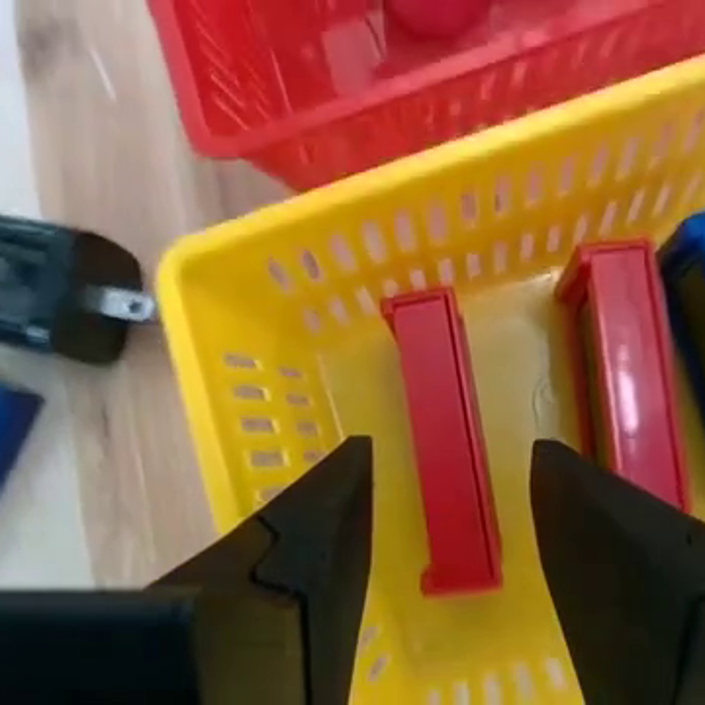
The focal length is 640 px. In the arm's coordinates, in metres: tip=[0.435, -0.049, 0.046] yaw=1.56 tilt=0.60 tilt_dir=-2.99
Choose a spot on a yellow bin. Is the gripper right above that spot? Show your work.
Yellow bin: at (237, 335)
Where the gripper would land: (456, 470)
Offset right in the image ≈ -0.044 m
Offset up in the image ≈ 0.027 m
Image right, in the arm's axes = (cos(yaw), sin(yaw)) = (cos(1.56), sin(1.56)) = (0.011, 1.000)
Image up, in the arm's axes = (-sin(yaw), cos(yaw)) = (-1.000, 0.011)
Move = offset right * image right + offset up * image up = -0.044 * (0.011, 1.000) + 0.027 * (-1.000, 0.011) = (-0.027, -0.044) m
Target = tip + move = (0.435, -0.049) + (-0.027, -0.044) = (0.408, -0.093) m
Length of the move = sqrt((-0.027)^2 + (-0.044)^2) = 0.052 m
Lined up (within 0.02 m)? 0.052 >= 0.02, so no
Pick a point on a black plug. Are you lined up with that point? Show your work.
Black plug: at (24, 284)
Where the gripper would land: (456, 470)
Offset right in the image ≈ -0.100 m
Offset up in the image ≈ 0.043 m
Image right, in the arm's axes = (cos(yaw), sin(yaw)) = (cos(1.56), sin(1.56)) = (0.011, 1.000)
Image up, in the arm's axes = (-sin(yaw), cos(yaw)) = (-1.000, 0.011)
Move = offset right * image right + offset up * image up = -0.100 * (0.011, 1.000) + 0.043 * (-1.000, 0.011) = (-0.044, -0.100) m
Target = tip + move = (0.435, -0.049) + (-0.044, -0.100) = (0.391, -0.149) m
Length of the move = sqrt((-0.044)^2 + (-0.100)^2) = 0.109 m
Lined up (within 0.02 m)? 0.109 >= 0.02, so no
